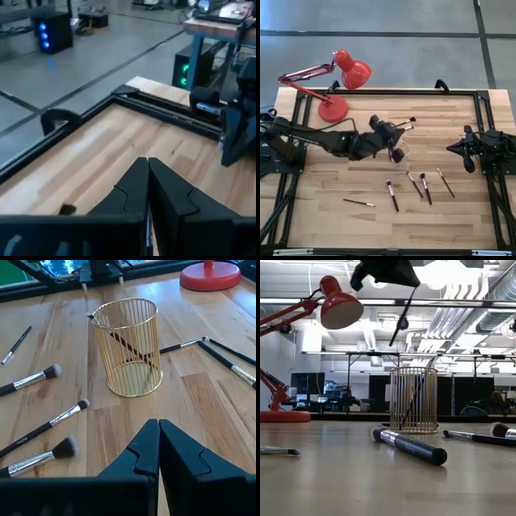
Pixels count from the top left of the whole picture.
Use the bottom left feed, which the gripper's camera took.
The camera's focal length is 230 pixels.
Euclidean distance to the cup near (129, 344) from fingertips:
17.2 cm
